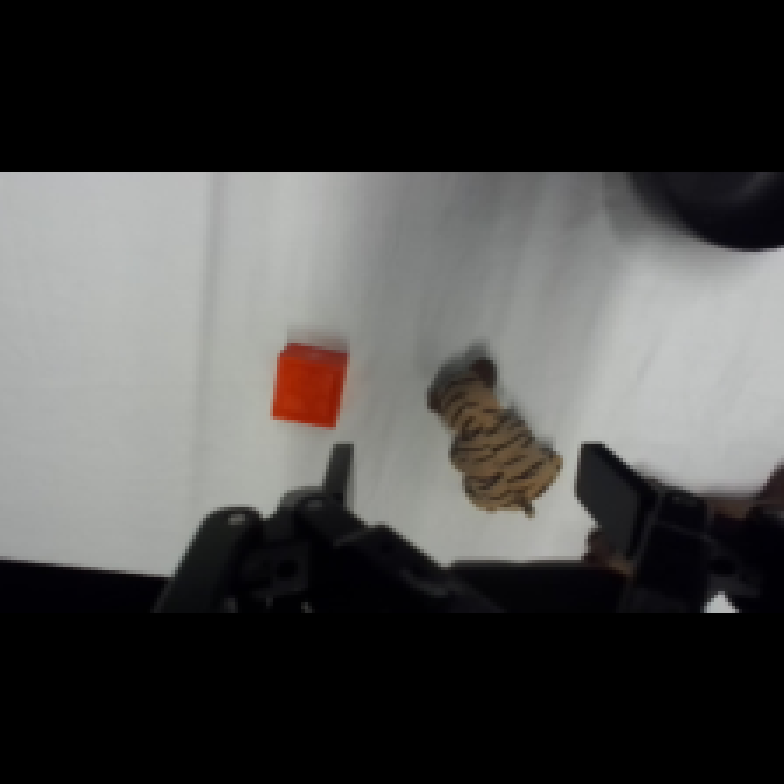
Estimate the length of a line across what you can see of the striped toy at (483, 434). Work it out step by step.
Actual size ≈ 14.5 cm
Edges: (437, 369), (532, 503)
Size in the image = √((532 - 437)² + (503 - 369)²) = 164 px
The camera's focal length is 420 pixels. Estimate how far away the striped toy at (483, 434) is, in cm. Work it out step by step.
Distance = focal length × actual size / size in the image = 420 × 14.5 / 164 = 37.1 cm
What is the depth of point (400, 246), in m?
0.367
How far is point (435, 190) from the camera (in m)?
0.354
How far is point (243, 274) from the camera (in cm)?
37.2
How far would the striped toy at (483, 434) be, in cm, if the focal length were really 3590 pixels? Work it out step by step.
Distance = focal length × actual size / size in the image = 3590 × 14.5 / 164 = 317.4 cm
